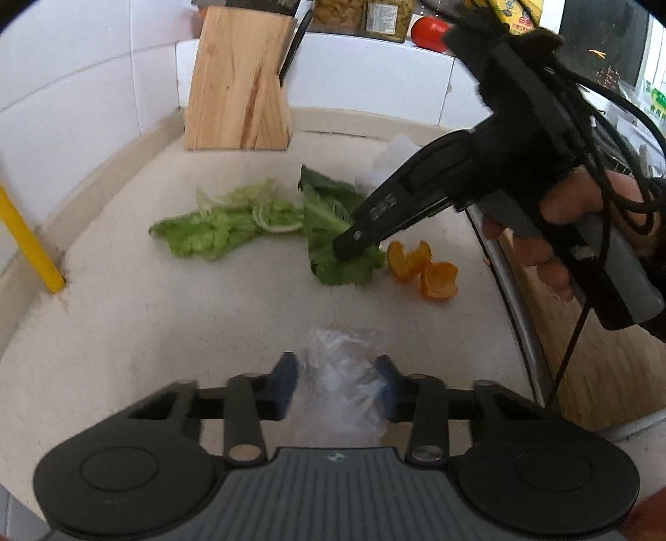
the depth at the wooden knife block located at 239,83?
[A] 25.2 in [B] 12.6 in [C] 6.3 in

[B]

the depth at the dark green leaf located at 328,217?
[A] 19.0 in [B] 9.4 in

[B]

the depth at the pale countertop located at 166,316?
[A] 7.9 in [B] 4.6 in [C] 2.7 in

[A]

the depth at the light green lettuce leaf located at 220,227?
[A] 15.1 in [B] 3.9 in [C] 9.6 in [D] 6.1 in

[C]

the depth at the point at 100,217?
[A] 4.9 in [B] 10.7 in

[B]

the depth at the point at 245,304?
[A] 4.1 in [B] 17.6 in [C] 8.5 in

[C]

